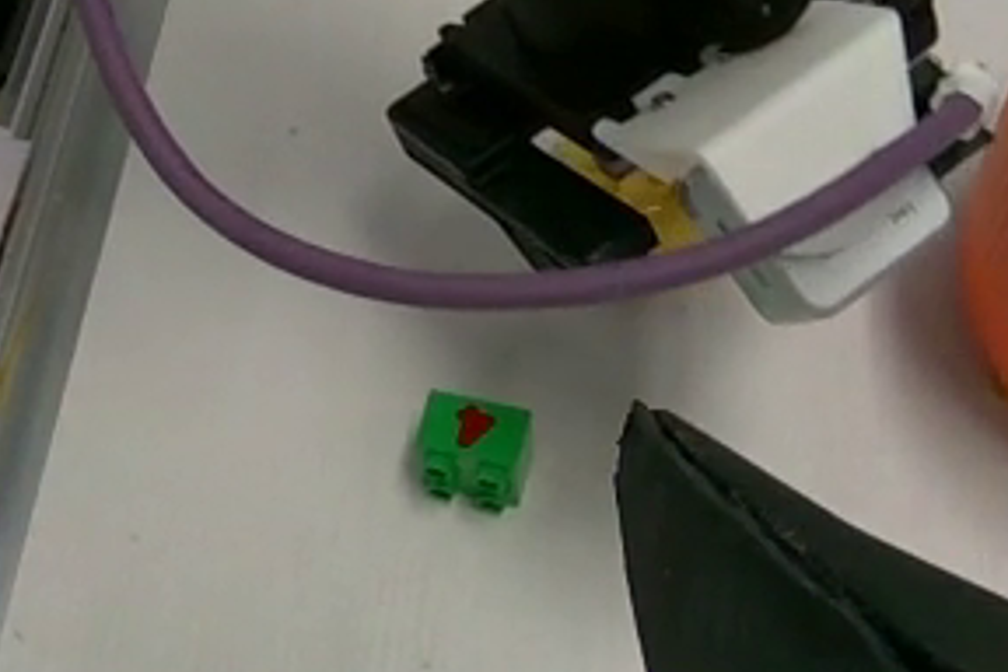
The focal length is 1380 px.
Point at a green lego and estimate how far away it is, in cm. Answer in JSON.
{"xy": [470, 435], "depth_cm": 40.8}
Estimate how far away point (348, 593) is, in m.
0.42
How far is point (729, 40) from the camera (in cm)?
32.6
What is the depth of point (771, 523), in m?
0.11
